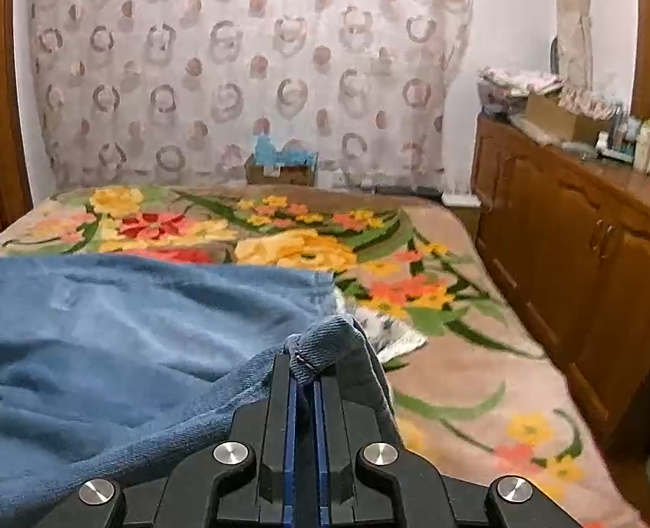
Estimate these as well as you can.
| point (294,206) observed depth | 4.6 ft |
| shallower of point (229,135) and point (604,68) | point (604,68) |
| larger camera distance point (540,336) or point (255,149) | point (255,149) |
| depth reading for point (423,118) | 6.8 ft |
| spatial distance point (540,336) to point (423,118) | 3.9 ft |
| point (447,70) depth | 6.5 ft |
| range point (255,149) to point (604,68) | 5.7 ft |
